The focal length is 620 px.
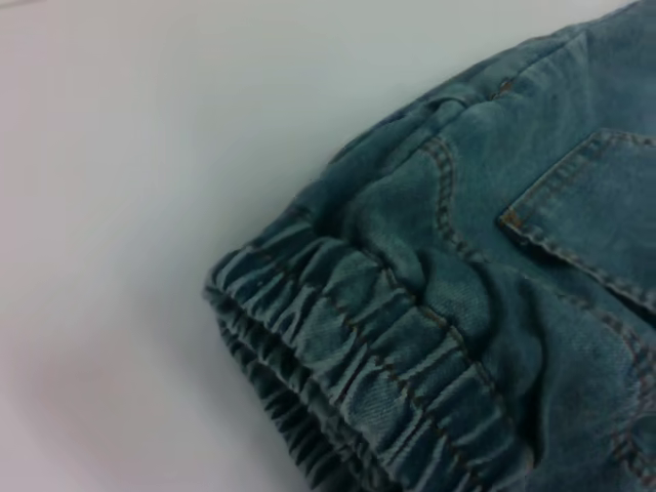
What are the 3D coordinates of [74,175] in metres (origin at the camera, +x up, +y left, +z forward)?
(0.029, 0.097, 0.248)

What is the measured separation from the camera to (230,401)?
21.1 cm

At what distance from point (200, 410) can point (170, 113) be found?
134 mm

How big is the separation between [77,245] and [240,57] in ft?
0.412

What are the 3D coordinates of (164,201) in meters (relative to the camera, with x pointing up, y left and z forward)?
(0.019, 0.062, 0.249)

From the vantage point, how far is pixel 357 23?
335 millimetres

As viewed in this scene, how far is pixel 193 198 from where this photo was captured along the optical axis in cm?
25.3

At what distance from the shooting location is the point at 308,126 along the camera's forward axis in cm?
28.7

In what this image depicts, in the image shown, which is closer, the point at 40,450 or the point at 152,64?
the point at 40,450

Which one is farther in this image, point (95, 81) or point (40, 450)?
point (95, 81)

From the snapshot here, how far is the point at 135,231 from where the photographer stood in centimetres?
24.0

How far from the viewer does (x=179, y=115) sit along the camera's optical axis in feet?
0.903

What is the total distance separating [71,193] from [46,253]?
0.093 feet

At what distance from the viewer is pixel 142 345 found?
0.216 meters

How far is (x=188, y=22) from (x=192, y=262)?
0.138 meters

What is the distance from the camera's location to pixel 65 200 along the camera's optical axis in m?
0.241

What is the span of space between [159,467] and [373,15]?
25.5cm

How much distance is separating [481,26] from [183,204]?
208mm

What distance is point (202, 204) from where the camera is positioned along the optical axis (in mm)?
252

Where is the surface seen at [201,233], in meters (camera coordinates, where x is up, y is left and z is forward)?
(0.006, 0.047, 0.245)

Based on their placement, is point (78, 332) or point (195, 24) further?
point (195, 24)
